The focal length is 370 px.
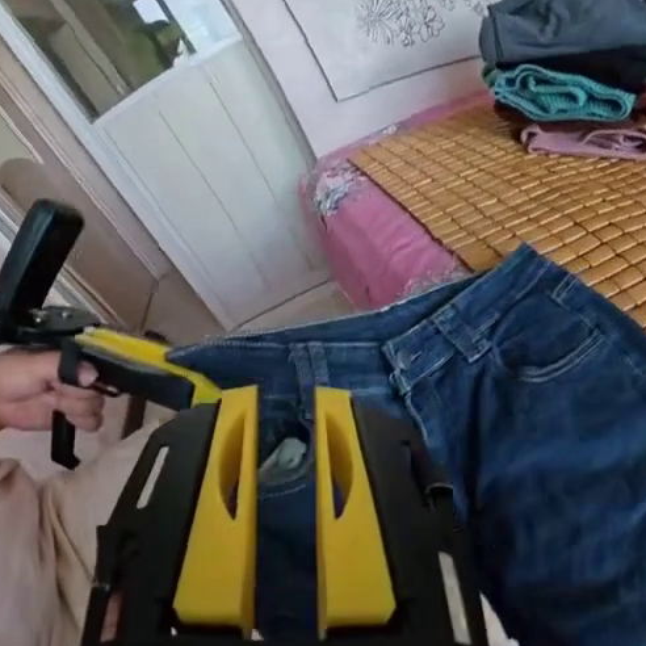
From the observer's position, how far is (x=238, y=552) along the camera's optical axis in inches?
2.37

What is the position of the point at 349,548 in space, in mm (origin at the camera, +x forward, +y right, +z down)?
(63, 6, 43)

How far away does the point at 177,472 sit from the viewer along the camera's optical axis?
0.076m

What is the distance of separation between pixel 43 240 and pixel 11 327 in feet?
0.203

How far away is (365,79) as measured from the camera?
779mm

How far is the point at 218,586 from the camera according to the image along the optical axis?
53mm

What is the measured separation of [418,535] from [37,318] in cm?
24.9

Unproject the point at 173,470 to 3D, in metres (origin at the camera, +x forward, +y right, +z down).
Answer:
(0.077, -0.035, 0.034)

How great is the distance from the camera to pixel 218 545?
61 mm

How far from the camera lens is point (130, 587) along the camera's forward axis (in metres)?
0.049

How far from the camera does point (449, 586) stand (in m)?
0.056

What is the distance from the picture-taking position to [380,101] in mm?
816

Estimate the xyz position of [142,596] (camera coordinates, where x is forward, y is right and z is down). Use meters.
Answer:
(0.048, -0.032, 0.047)

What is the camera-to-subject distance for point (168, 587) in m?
0.051
